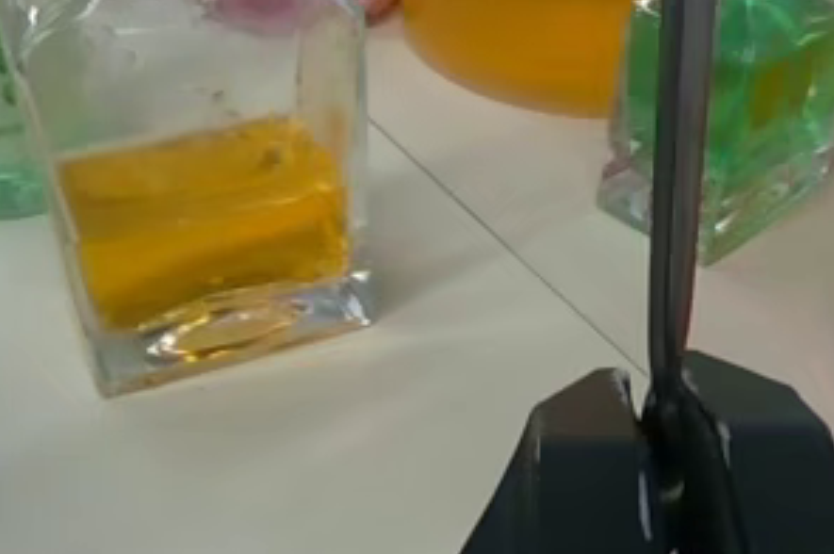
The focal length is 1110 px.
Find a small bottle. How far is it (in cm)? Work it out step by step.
Position in the image: (185, 52)
Endpoints: (34, 155), (361, 64)
Span in pixels = √((361 − 34)² + (155 − 64)²) = 339 px
Physical span ≈ 9.1 cm
Depth = focal length × physical span ÷ span in pixels = 1110 × 9.1 ÷ 339 = 29.8 cm
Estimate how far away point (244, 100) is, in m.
0.308
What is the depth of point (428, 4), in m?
0.499
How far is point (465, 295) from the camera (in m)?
0.391
